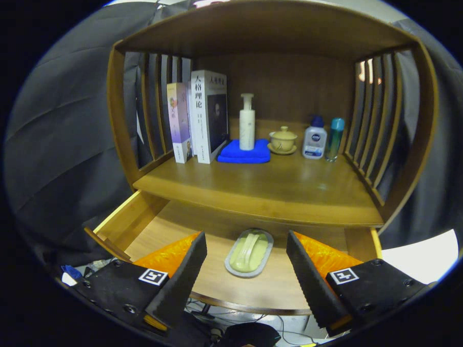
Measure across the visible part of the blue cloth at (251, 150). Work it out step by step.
Actual size ≈ 12.9 cm
Opposite edges: (219, 152), (269, 150)
Size in pixels = sqrt((269 - 219)^2 + (152 - 150)^2) = 50 px
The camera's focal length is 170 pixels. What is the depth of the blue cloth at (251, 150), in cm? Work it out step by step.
Distance from the camera = focal length * actual size / size in pixels = 170 * 12.9 / 50 = 43.9 cm
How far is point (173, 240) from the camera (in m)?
0.311
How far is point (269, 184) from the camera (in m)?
0.333
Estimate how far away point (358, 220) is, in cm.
22.6
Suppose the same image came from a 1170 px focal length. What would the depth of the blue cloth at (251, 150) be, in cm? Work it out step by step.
Distance from the camera = focal length * actual size / size in pixels = 1170 * 12.9 / 50 = 301.9 cm
